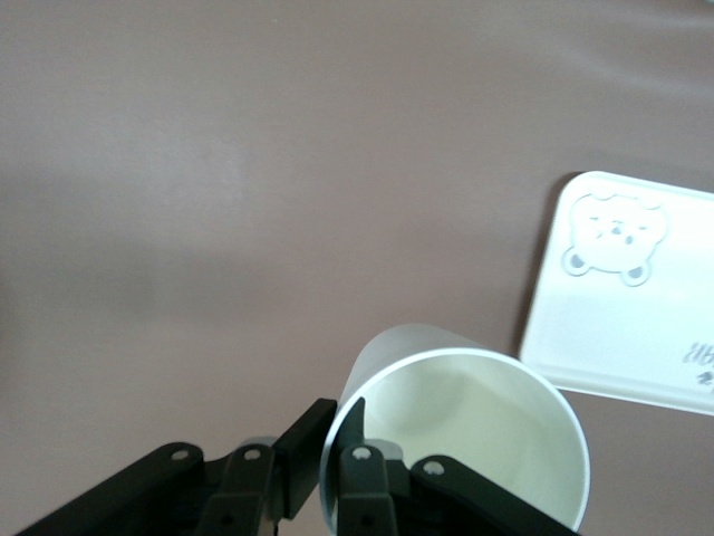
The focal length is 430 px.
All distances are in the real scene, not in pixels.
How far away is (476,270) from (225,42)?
1.069 feet

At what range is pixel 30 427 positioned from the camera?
461mm

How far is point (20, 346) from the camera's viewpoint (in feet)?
1.47

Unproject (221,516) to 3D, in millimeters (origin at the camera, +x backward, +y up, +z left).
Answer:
(-88, -50, 29)

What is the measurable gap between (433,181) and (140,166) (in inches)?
11.28

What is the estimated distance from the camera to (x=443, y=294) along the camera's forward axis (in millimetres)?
442

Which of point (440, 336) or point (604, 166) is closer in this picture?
point (440, 336)

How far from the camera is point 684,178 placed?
0.43m

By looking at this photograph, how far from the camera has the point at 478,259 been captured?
43.7cm

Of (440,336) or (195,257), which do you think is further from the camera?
(195,257)

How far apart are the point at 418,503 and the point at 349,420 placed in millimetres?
39

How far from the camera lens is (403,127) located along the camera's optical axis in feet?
1.36

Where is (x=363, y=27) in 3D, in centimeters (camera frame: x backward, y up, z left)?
(-40.1, 22.9, -0.2)

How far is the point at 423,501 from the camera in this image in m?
0.11

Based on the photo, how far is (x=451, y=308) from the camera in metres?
0.45

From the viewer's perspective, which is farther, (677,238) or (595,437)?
(595,437)

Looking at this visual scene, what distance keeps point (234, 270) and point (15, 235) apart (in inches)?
8.71

